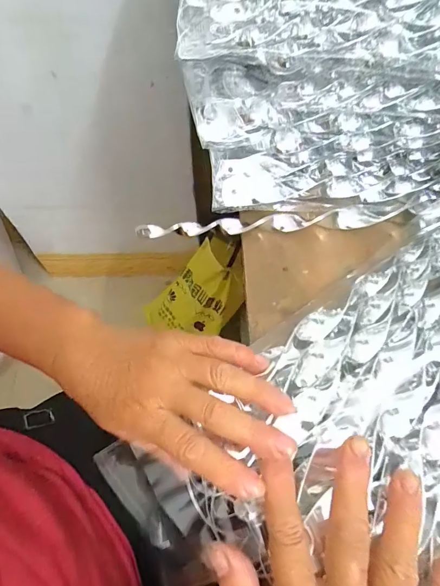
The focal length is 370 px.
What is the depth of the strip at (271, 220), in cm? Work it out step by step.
Edge pixels: (134, 231), (396, 215)
True size ~ 23.2 cm
Apparent size = sqrt((396 - 134)**2 + (231 - 215)**2) = 262 px
Distance = focal length * true size / apparent size = 370 * 23.2 / 262 = 32.8 cm
